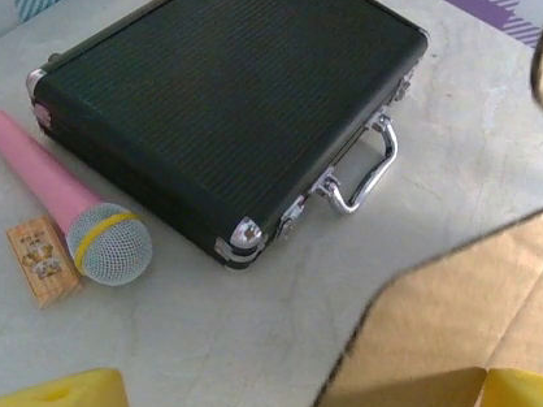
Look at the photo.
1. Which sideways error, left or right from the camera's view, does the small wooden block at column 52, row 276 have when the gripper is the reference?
left
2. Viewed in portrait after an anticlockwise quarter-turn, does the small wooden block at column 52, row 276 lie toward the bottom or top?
bottom
